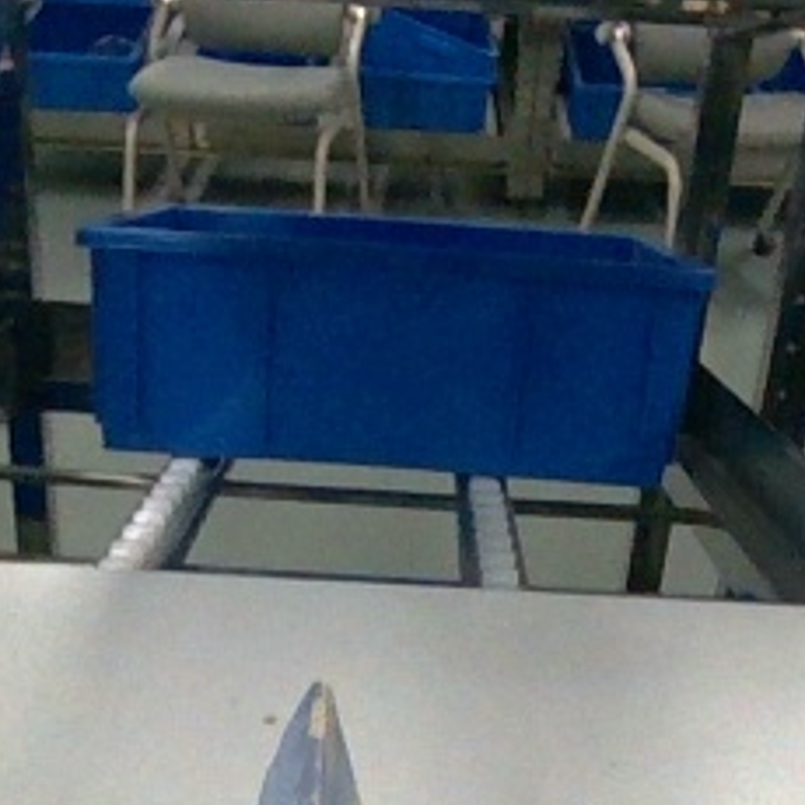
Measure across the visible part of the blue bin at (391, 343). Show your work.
Actual size ≈ 45.8 cm
Endpoints: (97, 324), (694, 363)
Size in pixels = √((694 - 97)² + (363 - 324)²) = 598 px
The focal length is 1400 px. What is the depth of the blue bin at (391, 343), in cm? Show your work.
Distance = focal length × actual size / size in pixels = 1400 × 45.8 / 598 = 107.2 cm
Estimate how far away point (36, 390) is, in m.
1.41
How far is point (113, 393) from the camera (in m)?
1.10
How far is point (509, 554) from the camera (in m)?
0.92
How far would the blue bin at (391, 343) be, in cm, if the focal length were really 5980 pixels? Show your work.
Distance = focal length × actual size / size in pixels = 5980 × 45.8 / 598 = 458.0 cm
